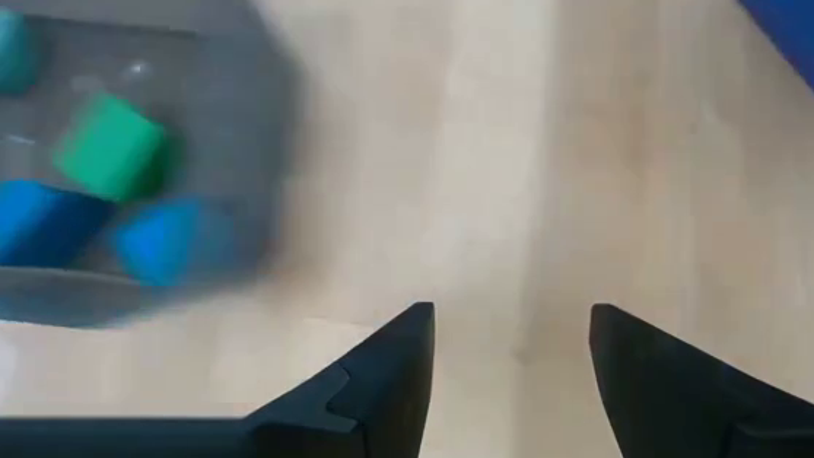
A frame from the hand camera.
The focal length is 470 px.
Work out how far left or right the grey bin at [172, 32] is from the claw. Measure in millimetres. 154 millimeters left to line up with the grey bin at [172, 32].
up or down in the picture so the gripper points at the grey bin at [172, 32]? It's up.
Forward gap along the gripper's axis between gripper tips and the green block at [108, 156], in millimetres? It's 106 millimeters.
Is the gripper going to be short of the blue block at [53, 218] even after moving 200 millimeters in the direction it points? No.
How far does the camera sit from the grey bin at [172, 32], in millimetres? Approximately 224 millimeters.
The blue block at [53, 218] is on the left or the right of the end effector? For the blue block at [53, 218], it's left.
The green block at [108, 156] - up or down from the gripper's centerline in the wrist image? Move the hand up.
